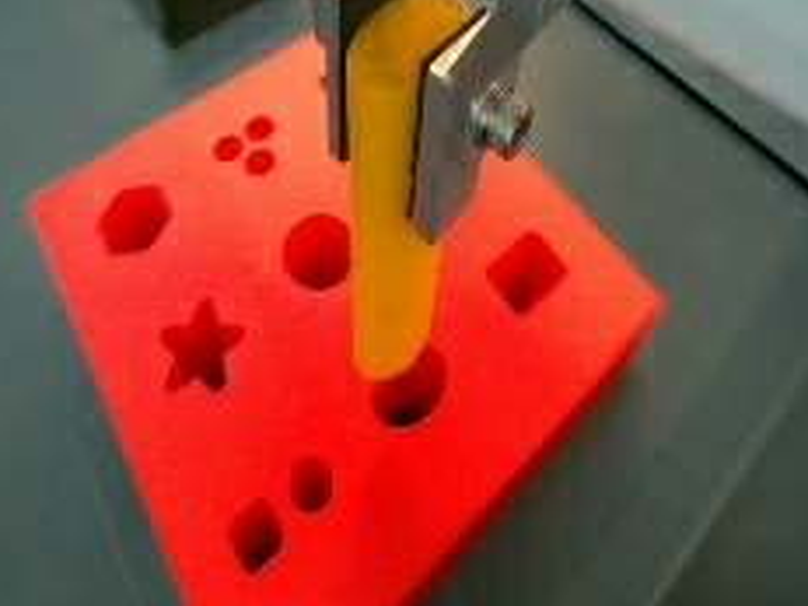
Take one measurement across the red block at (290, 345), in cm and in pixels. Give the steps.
True span ≈ 23.5 cm
Edges: (102, 156), (475, 530)
Span in the image = √((475 - 102)² + (530 - 156)²) = 528 px
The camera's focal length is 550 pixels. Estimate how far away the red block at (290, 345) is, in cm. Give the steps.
Depth = focal length · true span / span in the image = 550 · 23.5 / 528 = 24.5 cm
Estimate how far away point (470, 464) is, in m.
0.22
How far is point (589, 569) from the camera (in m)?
0.25
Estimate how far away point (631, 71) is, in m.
0.41
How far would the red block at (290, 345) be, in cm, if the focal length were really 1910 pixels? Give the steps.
Depth = focal length · true span / span in the image = 1910 · 23.5 / 528 = 85.0 cm
